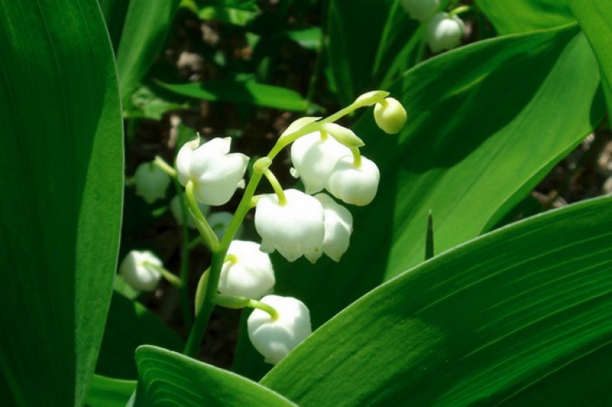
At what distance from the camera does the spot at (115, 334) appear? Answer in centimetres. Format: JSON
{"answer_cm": 18.1}
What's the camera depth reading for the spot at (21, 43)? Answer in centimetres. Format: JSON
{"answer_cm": 13.4}
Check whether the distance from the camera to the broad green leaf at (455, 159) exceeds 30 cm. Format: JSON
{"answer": false}
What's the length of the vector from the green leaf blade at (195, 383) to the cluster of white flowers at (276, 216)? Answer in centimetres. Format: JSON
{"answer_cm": 2.0}
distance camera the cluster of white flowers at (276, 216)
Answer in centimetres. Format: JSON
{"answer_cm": 13.1}
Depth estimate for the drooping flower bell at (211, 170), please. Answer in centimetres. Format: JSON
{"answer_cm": 13.6}
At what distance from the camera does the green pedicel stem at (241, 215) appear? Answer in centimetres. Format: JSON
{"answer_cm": 13.2}
